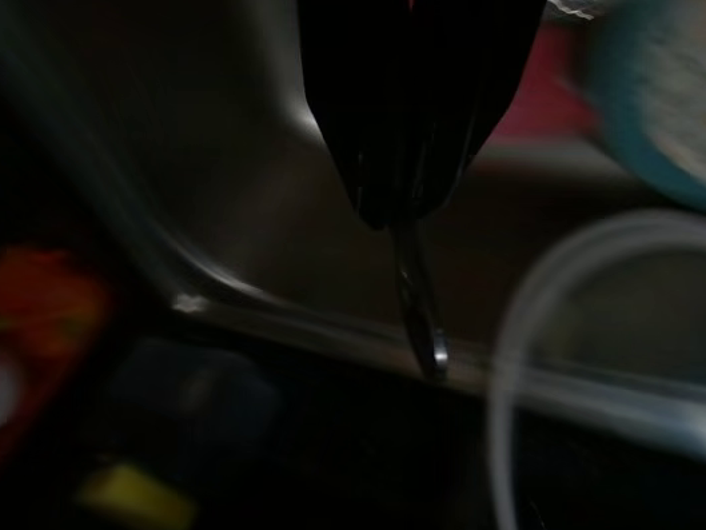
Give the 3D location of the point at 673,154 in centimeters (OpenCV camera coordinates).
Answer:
(17.6, -6.1, 29.2)

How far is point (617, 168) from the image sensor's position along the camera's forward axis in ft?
1.116

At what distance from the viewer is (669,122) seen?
0.906 ft

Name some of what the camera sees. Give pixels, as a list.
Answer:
- thin metal utensil [418,303]

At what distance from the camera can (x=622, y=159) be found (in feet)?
1.048

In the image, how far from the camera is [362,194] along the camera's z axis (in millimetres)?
91

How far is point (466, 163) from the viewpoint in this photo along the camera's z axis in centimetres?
8.6

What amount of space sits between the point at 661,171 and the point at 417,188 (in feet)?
0.913

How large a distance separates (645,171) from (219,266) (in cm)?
28.9

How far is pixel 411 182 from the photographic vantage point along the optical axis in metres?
0.088

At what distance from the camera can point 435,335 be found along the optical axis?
10.4cm

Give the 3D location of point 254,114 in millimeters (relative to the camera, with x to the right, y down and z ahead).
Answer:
(-75, -115, 407)

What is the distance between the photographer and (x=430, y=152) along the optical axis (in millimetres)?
84
